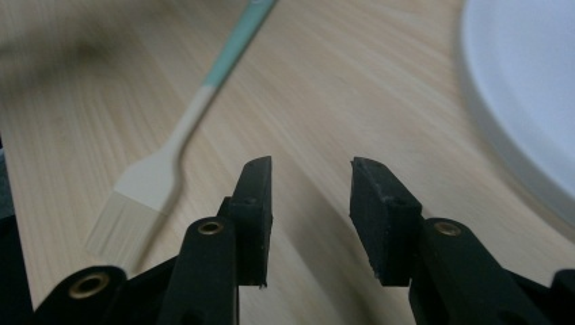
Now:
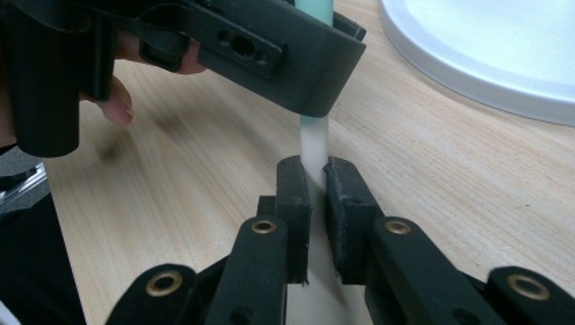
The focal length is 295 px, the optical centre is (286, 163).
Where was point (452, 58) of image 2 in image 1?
[567, 179]
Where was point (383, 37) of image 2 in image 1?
[457, 104]
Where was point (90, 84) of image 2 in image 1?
moved
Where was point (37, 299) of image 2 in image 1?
out of view
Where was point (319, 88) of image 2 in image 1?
moved
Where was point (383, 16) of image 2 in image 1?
[461, 75]
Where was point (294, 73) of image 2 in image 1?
moved
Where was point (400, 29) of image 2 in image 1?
[490, 110]
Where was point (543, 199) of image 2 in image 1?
out of view
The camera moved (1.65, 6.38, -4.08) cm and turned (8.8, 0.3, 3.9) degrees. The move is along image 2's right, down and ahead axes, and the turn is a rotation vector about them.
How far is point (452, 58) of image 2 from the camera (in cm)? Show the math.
Same point in image 1: (567, 179)
Lens distortion: small
Corrected for the turn = (567, 179) rotated by (-8.8, -0.3, -3.9) degrees = (570, 205)
Disparity in y = 205 − 58 = 147 px
Pixels from centre = 205 − 163 = 42 px
Depth = (focal length × move down − pixels from centre × move ahead) ÷ disparity = (295 × 6.38 − 42 × (-4.08)) ÷ 147 = (1882.1 − (-171.36)) ÷ 147 = 2053.46 ÷ 147 = 14.0 cm
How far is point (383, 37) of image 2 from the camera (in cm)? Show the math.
Same point in image 1: (457, 104)
Lens distortion: small
Corrected for the turn = (457, 104) rotated by (-8.8, -0.3, -3.9) degrees = (449, 139)
Disparity in y = 139 − 37 = 102 px
Pixels from centre = 139 − 163 = -24 px
Depth = (focal length × move down − pixels from centre × move ahead) ÷ disparity = (295 × 6.38 − (-24) × (-4.08)) ÷ 102 = (1882.1 − 97.92) ÷ 102 = 1784.18 ÷ 102 = 17.5 cm
